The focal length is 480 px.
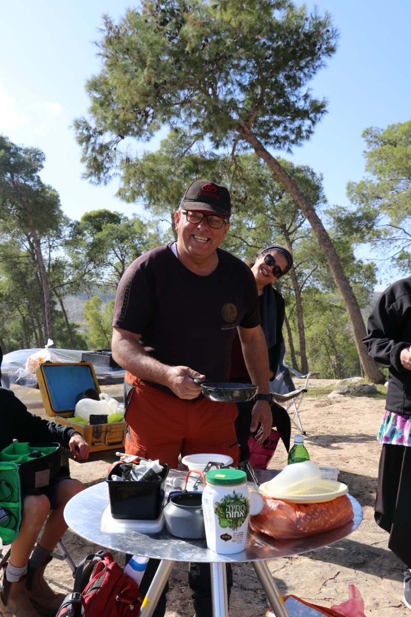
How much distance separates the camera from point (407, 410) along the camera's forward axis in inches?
99.0

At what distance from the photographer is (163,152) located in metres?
12.1

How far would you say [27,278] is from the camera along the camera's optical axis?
101 feet

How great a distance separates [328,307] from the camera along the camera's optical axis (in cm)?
2814

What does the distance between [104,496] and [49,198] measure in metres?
23.3

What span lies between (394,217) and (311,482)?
696 inches

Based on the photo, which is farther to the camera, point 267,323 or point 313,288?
point 313,288

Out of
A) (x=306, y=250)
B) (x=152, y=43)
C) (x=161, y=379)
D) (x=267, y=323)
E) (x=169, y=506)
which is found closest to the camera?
(x=169, y=506)

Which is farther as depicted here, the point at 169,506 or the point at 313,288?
the point at 313,288

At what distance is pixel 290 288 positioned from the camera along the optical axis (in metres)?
24.6

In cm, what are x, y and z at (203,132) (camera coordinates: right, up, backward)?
(-5, 417, -1144)

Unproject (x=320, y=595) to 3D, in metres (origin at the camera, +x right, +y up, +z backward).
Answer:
(0.61, -1.52, -2.56)

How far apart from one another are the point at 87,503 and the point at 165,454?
507 millimetres

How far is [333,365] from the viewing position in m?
38.2

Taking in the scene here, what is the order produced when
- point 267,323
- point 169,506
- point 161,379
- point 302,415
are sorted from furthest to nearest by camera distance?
1. point 302,415
2. point 267,323
3. point 161,379
4. point 169,506

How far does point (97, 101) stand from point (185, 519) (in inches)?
479

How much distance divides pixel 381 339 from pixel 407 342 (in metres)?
0.14

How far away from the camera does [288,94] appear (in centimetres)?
1229

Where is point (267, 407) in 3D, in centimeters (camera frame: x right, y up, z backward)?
(30, -48, -235)

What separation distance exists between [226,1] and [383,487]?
416 inches

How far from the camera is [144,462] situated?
1.57 m

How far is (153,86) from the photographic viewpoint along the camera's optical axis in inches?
424
